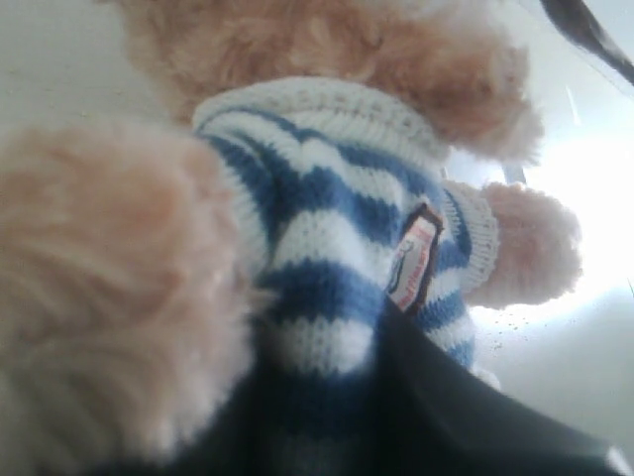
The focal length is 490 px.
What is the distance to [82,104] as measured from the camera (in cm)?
22.9

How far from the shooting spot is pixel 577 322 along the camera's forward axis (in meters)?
0.55

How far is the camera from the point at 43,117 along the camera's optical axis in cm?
21.4

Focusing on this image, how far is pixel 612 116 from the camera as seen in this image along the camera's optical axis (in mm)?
1093

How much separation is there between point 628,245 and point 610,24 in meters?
0.48

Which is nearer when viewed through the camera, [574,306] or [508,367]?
[508,367]

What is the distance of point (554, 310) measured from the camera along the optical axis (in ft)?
1.70

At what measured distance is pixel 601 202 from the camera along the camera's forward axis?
31.27 inches

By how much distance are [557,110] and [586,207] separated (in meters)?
0.17

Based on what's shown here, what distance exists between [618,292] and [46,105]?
0.75m

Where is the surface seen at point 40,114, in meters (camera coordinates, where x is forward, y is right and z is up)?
(0.214, -0.119, 0.044)

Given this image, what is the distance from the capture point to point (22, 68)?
0.697ft

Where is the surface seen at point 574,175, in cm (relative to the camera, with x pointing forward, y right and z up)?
(73.4, 38.6, 6.1)

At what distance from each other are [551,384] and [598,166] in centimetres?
54.1

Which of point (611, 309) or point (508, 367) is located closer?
point (508, 367)

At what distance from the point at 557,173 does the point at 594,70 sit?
0.60 meters

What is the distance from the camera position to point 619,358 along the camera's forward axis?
615 millimetres

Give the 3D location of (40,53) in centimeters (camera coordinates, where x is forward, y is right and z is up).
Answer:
(21.9, -12.2, 7.2)

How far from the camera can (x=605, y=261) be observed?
0.71 metres

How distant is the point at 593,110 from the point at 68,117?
3.340 feet
